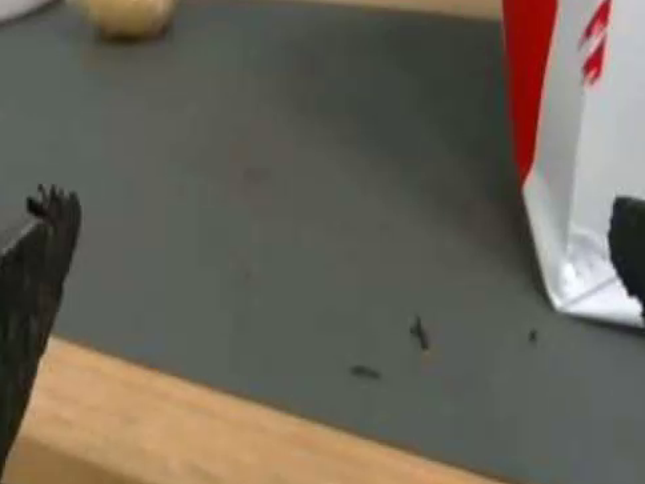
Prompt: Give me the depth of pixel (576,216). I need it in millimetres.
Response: 239 millimeters

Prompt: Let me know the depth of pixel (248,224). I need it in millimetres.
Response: 298 millimeters

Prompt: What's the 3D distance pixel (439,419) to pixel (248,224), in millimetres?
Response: 121 millimeters

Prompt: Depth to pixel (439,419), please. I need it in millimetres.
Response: 215 millimeters

